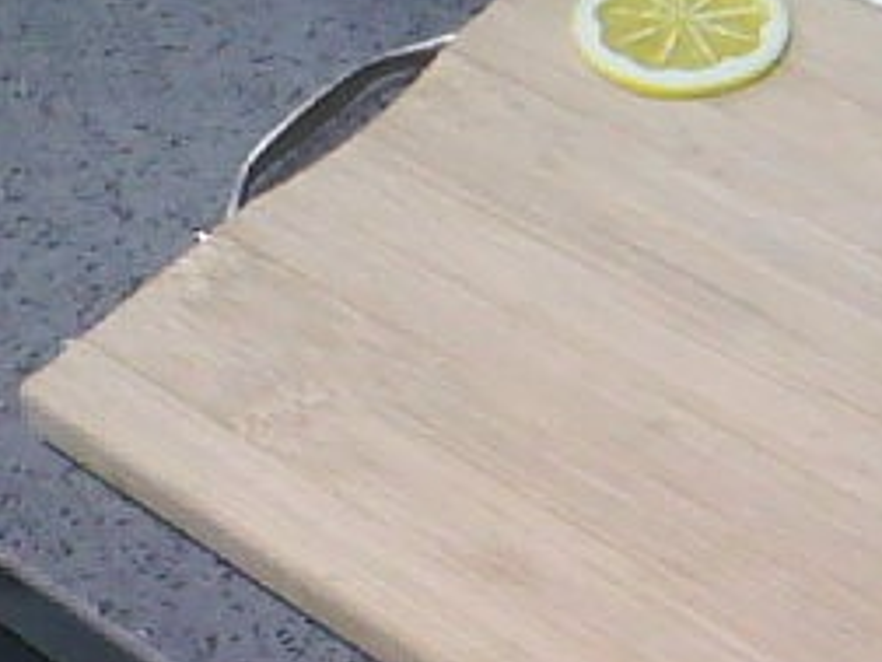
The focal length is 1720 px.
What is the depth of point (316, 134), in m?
0.463
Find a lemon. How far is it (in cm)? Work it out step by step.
Pixel: (666, 26)
Opposite edges: (572, 28), (789, 28)
Size in pixels = 789 - 572 = 217 px
True size ≈ 5.8 cm
Depth = focal length * true size / size in pixels = 1720 * 5.8 / 217 = 46.0 cm
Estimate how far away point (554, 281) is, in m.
0.409
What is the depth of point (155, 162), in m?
0.462
